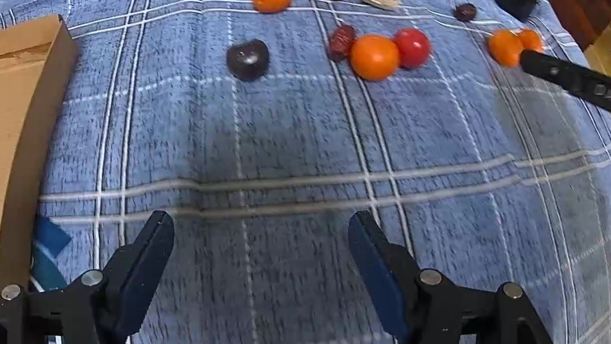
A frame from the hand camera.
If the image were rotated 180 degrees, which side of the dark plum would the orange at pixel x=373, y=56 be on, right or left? left
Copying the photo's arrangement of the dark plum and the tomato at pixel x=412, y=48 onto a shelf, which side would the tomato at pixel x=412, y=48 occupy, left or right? right
